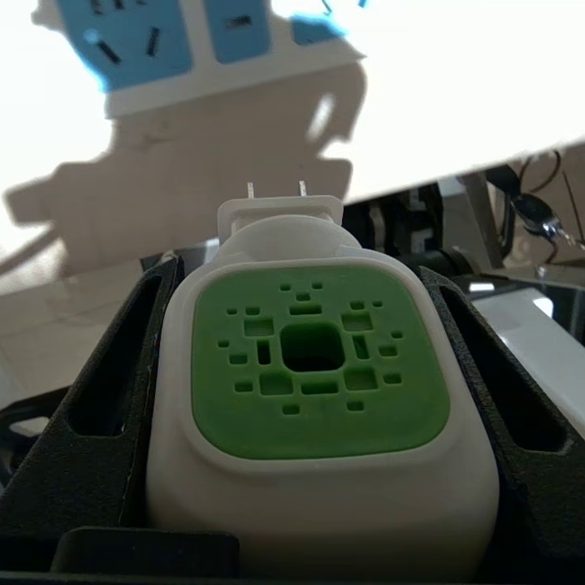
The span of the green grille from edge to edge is 3.6 cm.
